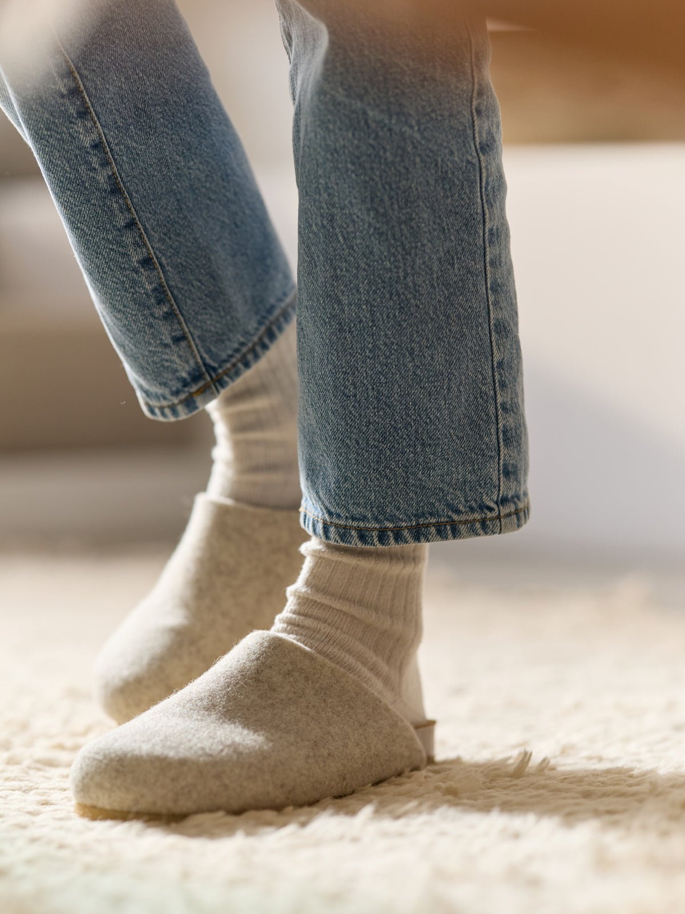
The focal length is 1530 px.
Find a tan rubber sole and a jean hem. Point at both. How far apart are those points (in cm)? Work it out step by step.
Tan rubber sole: at (115, 813), depth ≈ 98.3 cm
Jean hem: at (415, 529), depth ≈ 99.7 cm
Offset across the image ≈ 26.5 cm
Depth offset = 99.7 − 98.3 = 1.4 cm
Distance = √(offset across the image² + depth offset²) = √(26.5² + 1.4²) = 26.5 cm
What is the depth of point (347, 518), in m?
1.004
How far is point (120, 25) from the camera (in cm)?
115.1
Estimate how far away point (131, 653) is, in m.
1.259
